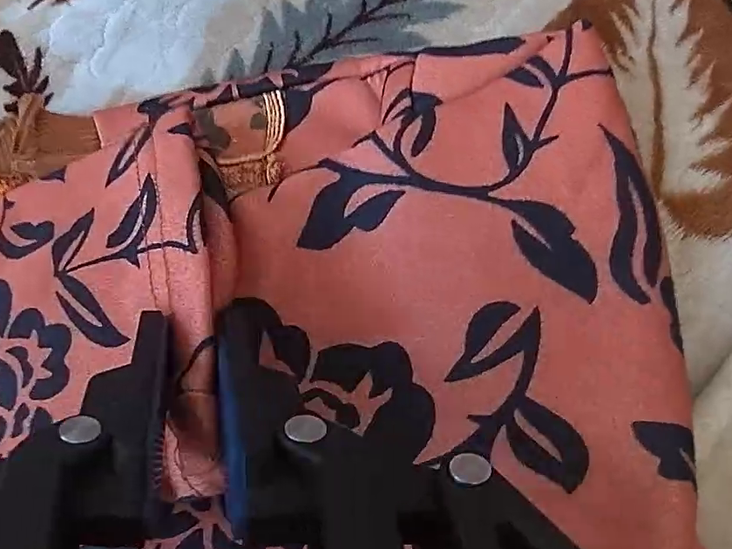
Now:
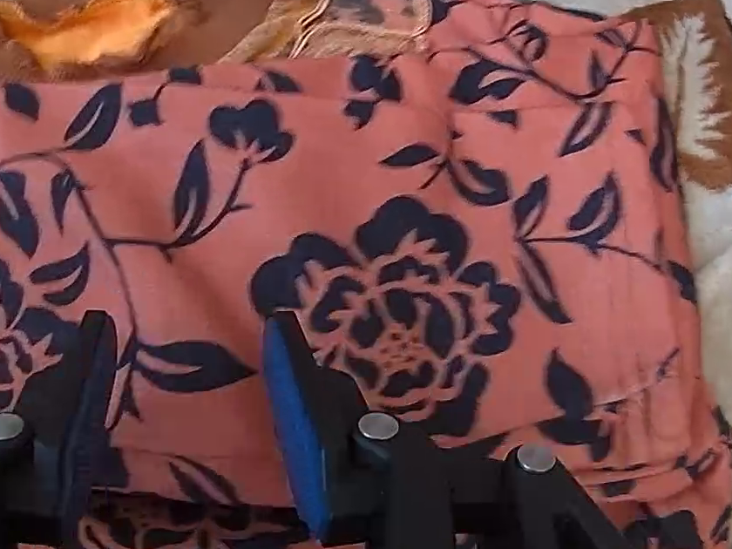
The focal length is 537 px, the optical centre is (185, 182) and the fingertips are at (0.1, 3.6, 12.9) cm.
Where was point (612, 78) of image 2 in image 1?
[538, 142]
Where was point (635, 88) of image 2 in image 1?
[577, 143]
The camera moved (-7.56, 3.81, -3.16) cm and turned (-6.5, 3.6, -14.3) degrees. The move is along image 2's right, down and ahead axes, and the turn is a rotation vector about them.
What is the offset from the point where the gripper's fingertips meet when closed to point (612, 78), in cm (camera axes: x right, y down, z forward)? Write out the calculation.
Same point in image 1: (538, 142)
Lens distortion: too large to triangulate
Depth by eye: about 15.3 cm
Right of the camera: about 16.2 cm
Down from the camera: about -4.0 cm
Offset = (right, down, depth) - fingertips = (16.2, -4.0, 15.3) - (0.1, 3.6, 12.9) = (16.1, -7.6, 2.4) cm
Between the fingers? no
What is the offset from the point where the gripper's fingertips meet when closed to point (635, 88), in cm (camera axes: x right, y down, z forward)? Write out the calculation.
Same point in image 1: (577, 143)
Lens distortion: too large to triangulate
Depth by eye: about 14.8 cm
Right of the camera: about 17.1 cm
Down from the camera: about -3.6 cm
Offset = (right, down, depth) - fingertips = (17.1, -3.6, 14.8) - (0.1, 3.6, 12.9) = (17.0, -7.2, 1.9) cm
Between the fingers? no
